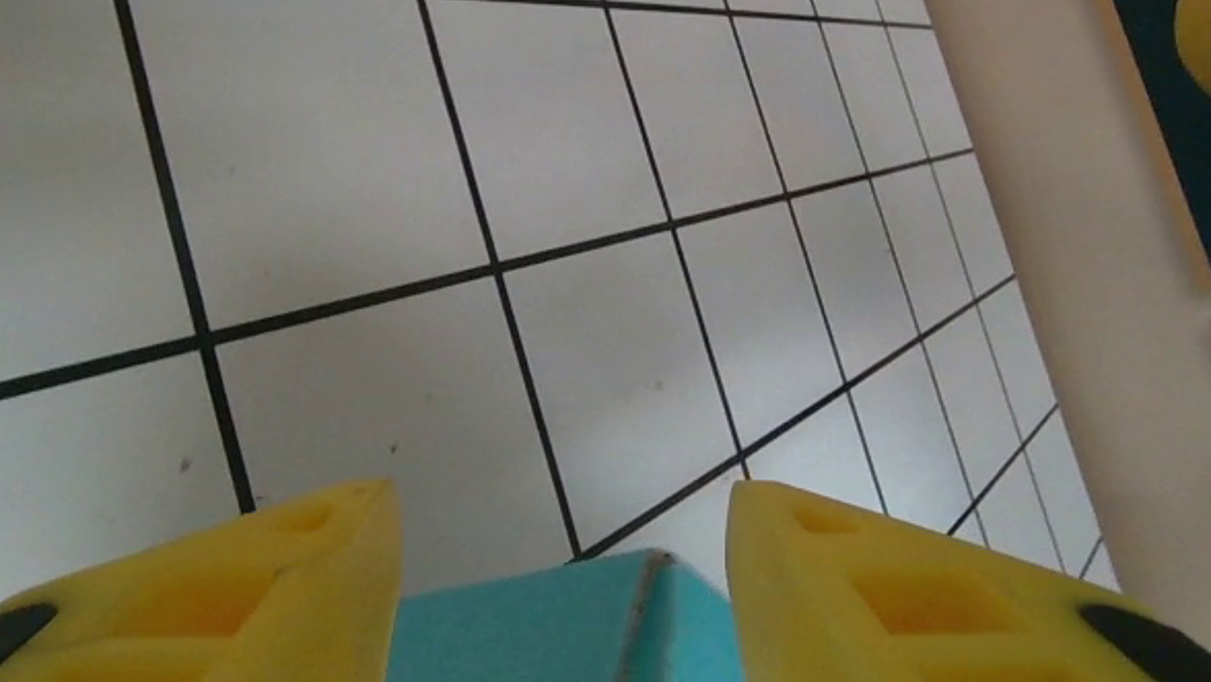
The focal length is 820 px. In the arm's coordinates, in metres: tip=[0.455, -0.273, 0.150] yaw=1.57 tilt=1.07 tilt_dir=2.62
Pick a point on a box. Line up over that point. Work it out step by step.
Box: pixel (573, 639)
Going straight down, the gripper lands at: (156, 538)
Gap right in the picture ≈ 0.021 m
Gap up in the picture ≈ -0.015 m
Picture right, in the arm's axes = (cos(yaw), sin(yaw)) = (cos(1.57), sin(1.57)) = (0.001, 1.000)
Picture up, in the arm's axes = (-sin(yaw), cos(yaw)) = (-1.000, 0.001)
Move = gap right · picture right + gap up · picture up = 0.021 · (0.001, 1.000) + (-0.015) · (-1.000, 0.001) = (0.015, 0.021) m
Goal = tip + move = (0.455, -0.273) + (0.015, 0.021) = (0.470, -0.252) m
Distance to move = √(0.015² + 0.021²) = 0.026 m
Lined up before the move (within 0.02 m)? 0.026 ≥ 0.02, so no
